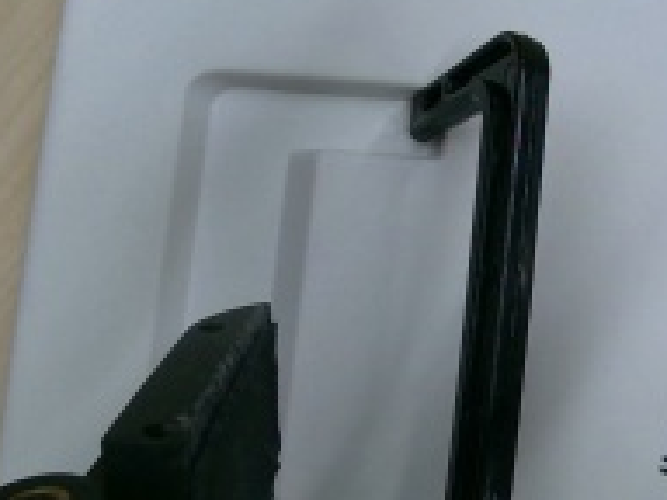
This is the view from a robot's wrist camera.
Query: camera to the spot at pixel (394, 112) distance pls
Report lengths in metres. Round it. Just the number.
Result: 0.17
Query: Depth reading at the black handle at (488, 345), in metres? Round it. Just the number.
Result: 0.12
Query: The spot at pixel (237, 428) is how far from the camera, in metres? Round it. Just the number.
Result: 0.09
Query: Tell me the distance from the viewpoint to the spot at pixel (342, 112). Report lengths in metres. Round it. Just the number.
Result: 0.17
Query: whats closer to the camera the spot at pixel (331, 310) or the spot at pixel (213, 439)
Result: spot at pixel (213, 439)
